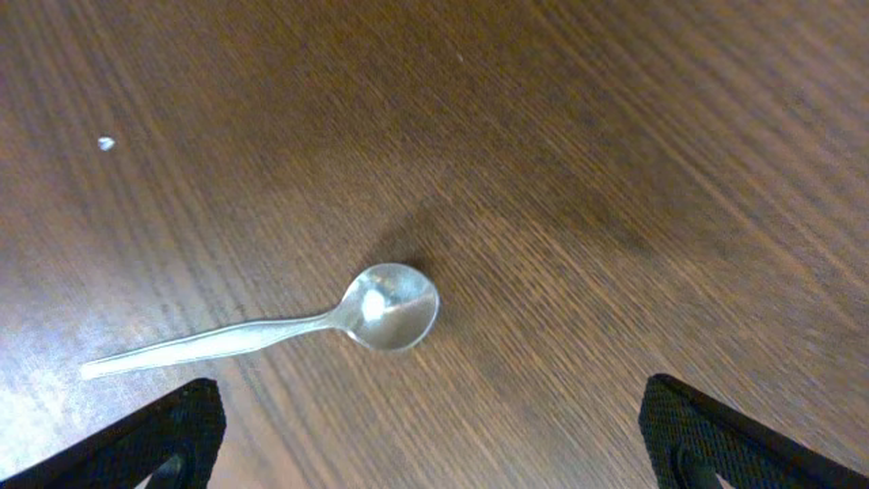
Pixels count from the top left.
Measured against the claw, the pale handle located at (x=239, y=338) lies left.
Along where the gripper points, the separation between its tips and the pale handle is 5.4 cm.
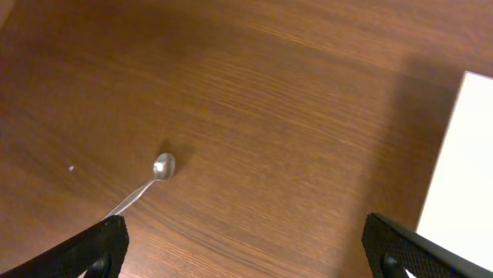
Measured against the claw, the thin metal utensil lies left.
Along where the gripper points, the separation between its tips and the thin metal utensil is 16.9 cm.
